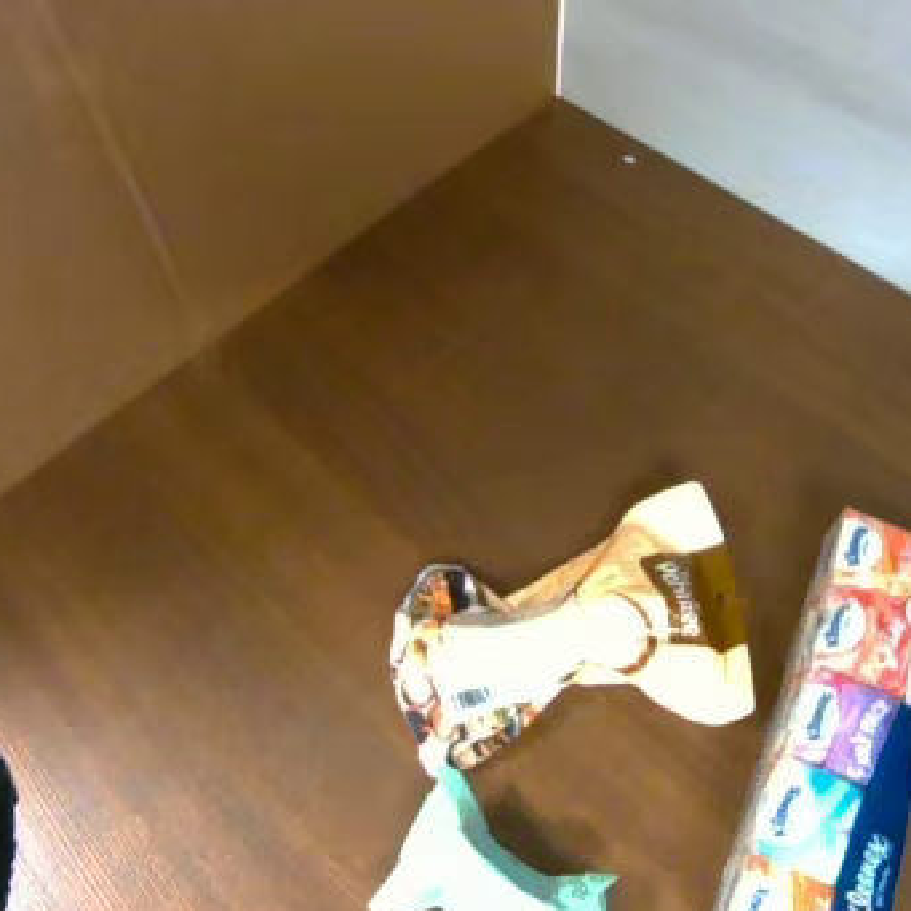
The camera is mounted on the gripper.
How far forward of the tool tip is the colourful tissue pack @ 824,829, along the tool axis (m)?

0.246 metres

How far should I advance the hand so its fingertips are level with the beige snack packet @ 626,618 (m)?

0.359 metres

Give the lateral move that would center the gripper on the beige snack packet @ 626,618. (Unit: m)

right 0.074 metres

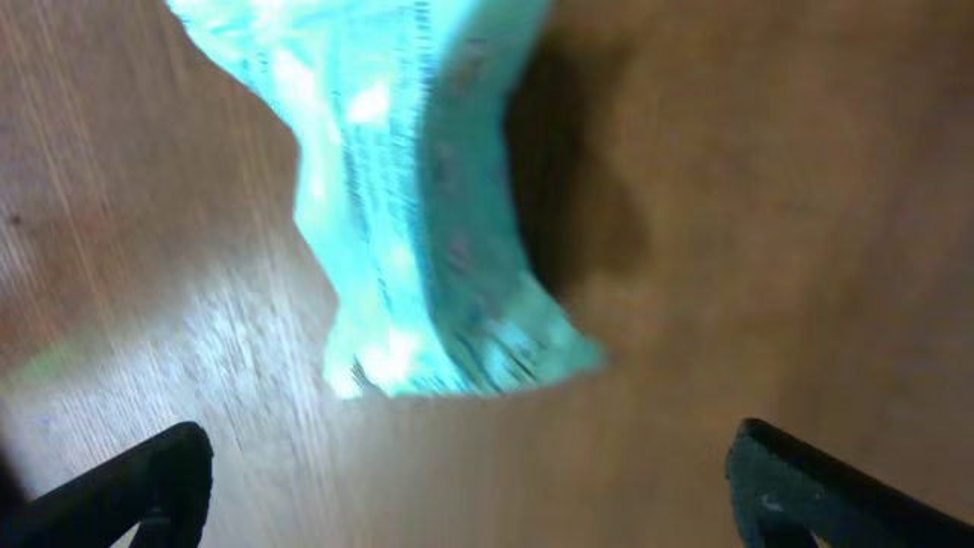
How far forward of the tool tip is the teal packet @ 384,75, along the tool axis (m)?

0.017 metres

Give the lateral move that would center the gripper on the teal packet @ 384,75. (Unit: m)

left 0.016 metres

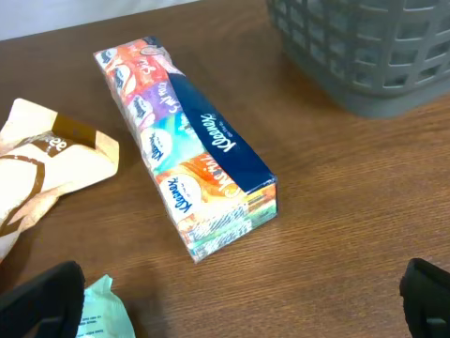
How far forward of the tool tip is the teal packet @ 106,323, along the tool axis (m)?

0.049 metres

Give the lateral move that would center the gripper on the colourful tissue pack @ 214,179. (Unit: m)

left 0.026 metres

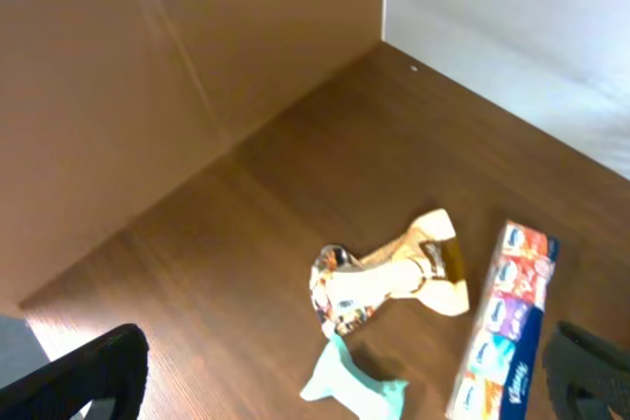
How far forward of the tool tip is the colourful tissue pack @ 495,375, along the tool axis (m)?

0.235 metres

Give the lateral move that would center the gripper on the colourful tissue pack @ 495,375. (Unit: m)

right 0.155 metres

